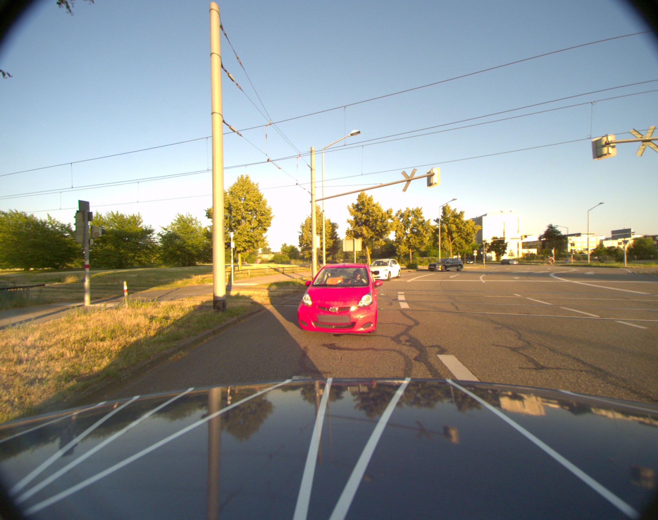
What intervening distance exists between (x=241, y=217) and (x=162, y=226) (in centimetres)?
2941

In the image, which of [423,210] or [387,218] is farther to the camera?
[423,210]

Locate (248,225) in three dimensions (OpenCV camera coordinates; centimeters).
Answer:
(-734, -327, 2061)

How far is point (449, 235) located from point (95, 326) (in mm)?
42545

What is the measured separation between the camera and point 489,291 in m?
10.9

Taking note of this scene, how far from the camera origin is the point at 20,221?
29.9 m

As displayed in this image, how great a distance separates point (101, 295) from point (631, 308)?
22.1 m

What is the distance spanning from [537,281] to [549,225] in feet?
236

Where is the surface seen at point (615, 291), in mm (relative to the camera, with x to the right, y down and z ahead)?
(12031, 1234, 9752)

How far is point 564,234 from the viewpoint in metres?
63.4

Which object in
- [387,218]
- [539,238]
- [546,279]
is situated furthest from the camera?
[539,238]

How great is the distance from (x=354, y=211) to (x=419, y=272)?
10.2 m

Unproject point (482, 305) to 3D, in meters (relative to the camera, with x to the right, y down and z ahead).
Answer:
(5.18, 1.45, 7.89)

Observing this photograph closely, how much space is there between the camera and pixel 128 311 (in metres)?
7.40

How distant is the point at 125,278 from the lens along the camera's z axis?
2090 centimetres

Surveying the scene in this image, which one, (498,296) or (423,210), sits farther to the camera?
(423,210)

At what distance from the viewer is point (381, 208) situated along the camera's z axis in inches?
1000

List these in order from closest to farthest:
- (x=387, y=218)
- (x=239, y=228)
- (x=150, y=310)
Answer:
(x=150, y=310)
(x=239, y=228)
(x=387, y=218)

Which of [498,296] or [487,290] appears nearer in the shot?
[498,296]

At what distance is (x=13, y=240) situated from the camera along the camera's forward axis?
30.5 m

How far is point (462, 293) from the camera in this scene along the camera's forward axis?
34.5 ft

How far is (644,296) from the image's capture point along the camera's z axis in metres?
8.62

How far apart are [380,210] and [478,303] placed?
60.6 ft
